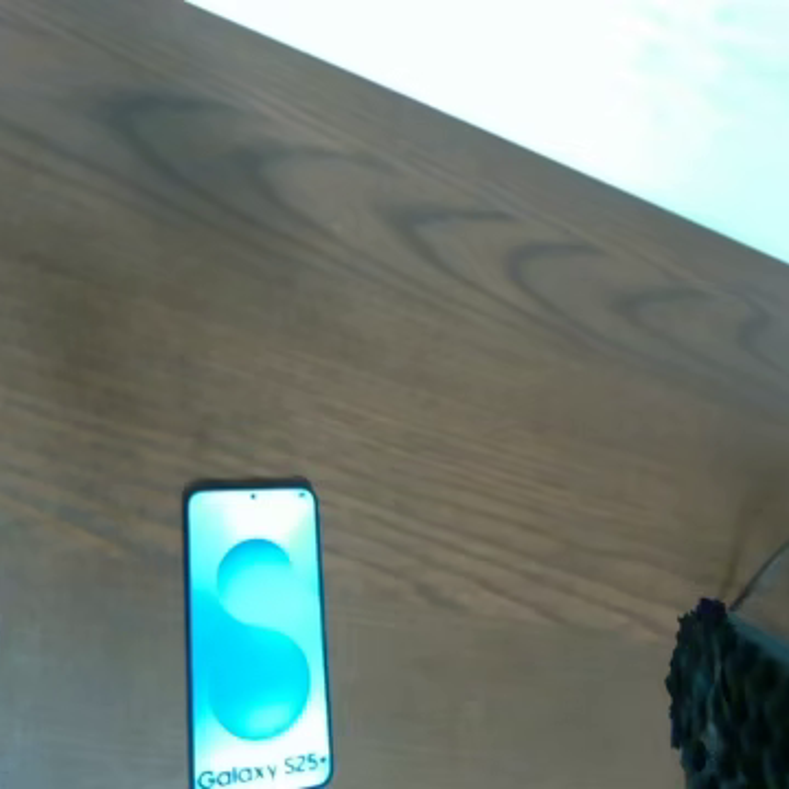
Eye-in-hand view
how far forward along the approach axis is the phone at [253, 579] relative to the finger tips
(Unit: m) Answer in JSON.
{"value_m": 0.227}
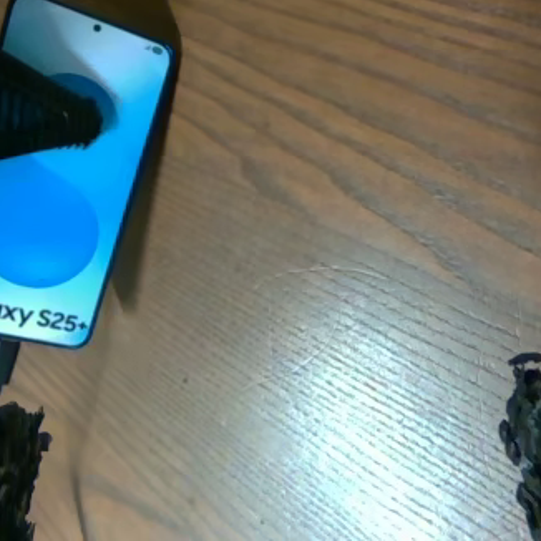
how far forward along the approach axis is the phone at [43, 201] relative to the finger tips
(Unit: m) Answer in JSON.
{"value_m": 0.162}
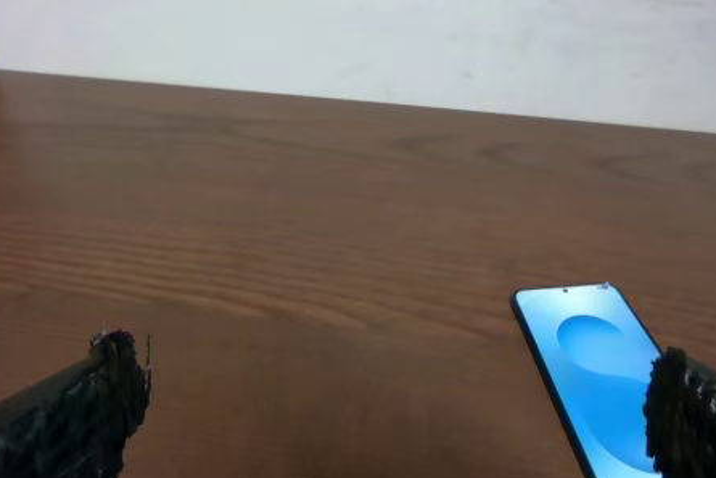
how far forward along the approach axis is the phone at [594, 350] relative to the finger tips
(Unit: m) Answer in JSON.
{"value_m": 0.165}
